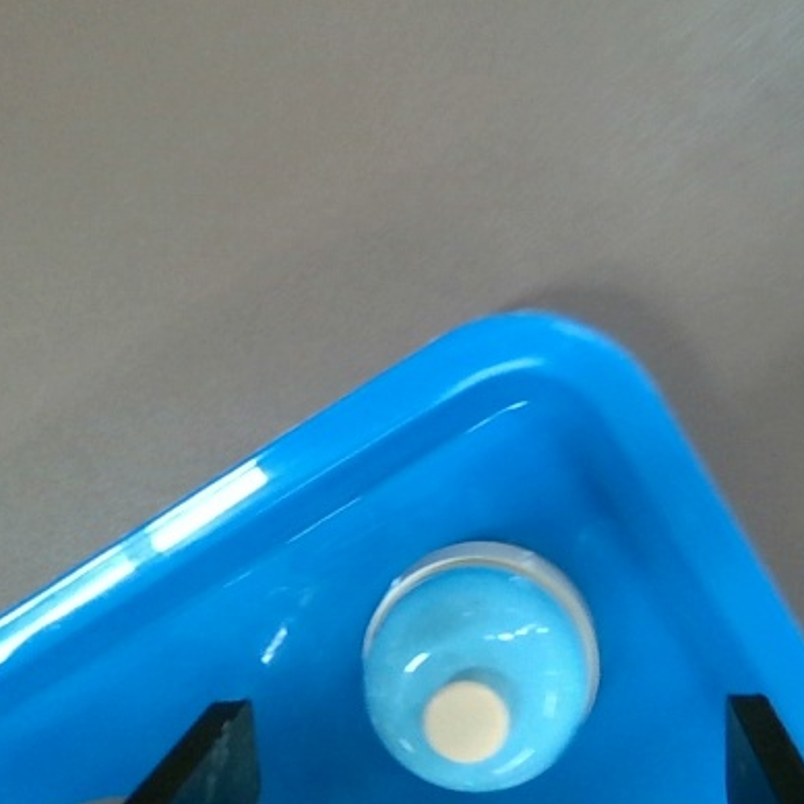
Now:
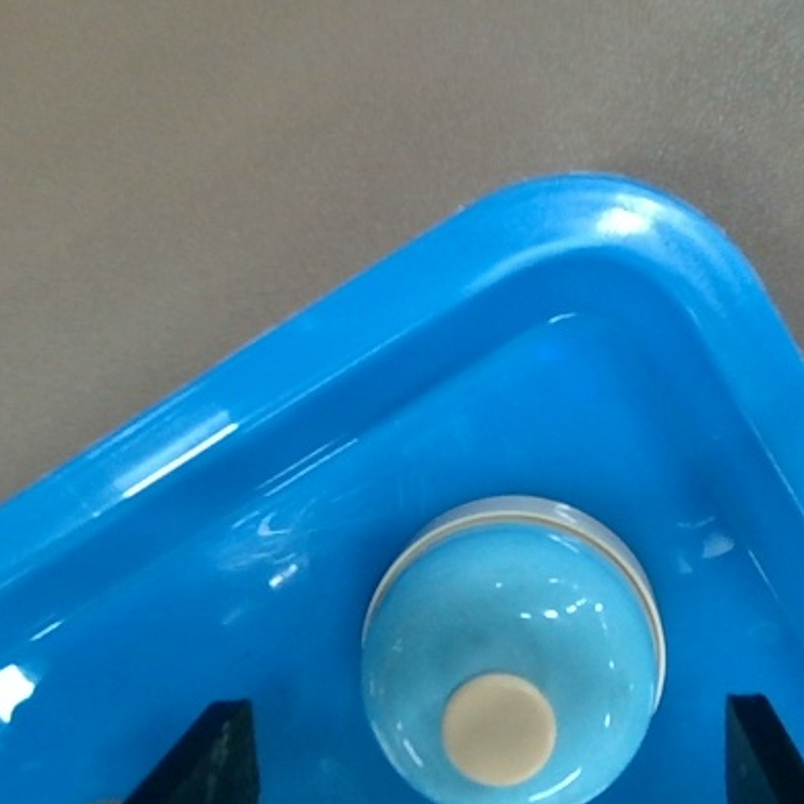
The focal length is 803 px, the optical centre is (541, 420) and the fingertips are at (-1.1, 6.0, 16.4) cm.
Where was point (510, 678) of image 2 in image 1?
[474, 684]
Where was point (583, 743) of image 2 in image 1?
[532, 729]
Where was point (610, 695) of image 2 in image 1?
[551, 695]
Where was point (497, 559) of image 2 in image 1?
[464, 594]
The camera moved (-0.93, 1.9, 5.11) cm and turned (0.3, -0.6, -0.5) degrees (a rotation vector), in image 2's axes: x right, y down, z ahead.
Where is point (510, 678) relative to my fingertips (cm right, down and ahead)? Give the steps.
Match in image 1: (474, 684)
Lens distortion: small
Without the rotation = (474, 684) rotated by (-0.3, 0.6, 0.5) degrees = (480, 688)
Parallax in x = 480 - 510 = -30 px
Pixels from centre = 480 - 541 = -61 px
Depth = (focal length × move right - pixels from centre × move ahead) / parallax = (803 × (-0.93) - (-61) × 5.11) / (-30) = (-746.79 - (-311.71)) / (-30) = -435.08 / (-30) = 14.5 cm
Right of the camera = (x - centre x) × depth / focal length = (510 - 541) × 14.5 / 803 = -0.6 cm
Down from the camera = (y - centre y) × depth / focal length = (678 - 420) × 14.5 / 803 = 4.7 cm
Offset = (right, down, depth) - fingertips = (-0.6, 4.7, 14.5) - (-1.1, 6.0, 16.4) = (0.5, -1.3, -1.9) cm
Is that point where the fingertips would close? maybe
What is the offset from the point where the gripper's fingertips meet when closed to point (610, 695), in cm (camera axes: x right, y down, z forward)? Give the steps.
Match in image 1: (551, 695)
Lens distortion: small
Without the rotation = (551, 695) rotated by (-0.3, 0.6, 0.5) degrees = (557, 700)
Parallax in x = 557 - 610 = -53 px
Pixels from centre = 557 - 541 = 16 px
Depth = (focal length × move right - pixels from centre × move ahead) / parallax = (803 × (-0.93) - 16 × 5.11) / (-53) = (-746.79 - 81.76) / (-53) = -828.55 / (-53) = 15.6 cm
Right of the camera = (x - centre x) × depth / focal length = (610 - 541) × 15.6 / 803 = 1.3 cm
Down from the camera = (y - centre y) × depth / focal length = (695 - 420) × 15.6 / 803 = 5.3 cm
Offset = (right, down, depth) - fingertips = (1.3, 5.3, 15.6) - (-1.1, 6.0, 16.4) = (2.4, -0.7, -0.8) cm
Is that point where the fingertips would close? maybe
